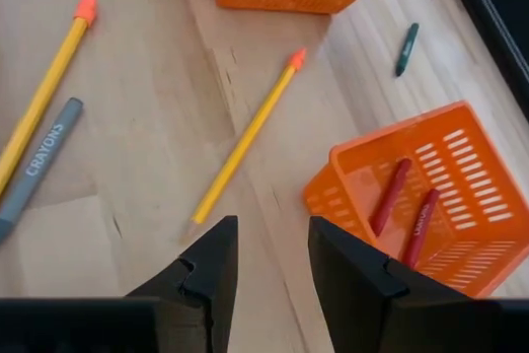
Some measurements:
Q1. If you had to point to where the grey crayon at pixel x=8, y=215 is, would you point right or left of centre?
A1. left

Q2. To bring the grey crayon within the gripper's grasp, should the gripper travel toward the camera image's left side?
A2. yes

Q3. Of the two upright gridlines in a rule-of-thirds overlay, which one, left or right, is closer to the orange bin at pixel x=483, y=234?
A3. right

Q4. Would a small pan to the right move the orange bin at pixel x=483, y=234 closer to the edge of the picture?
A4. no

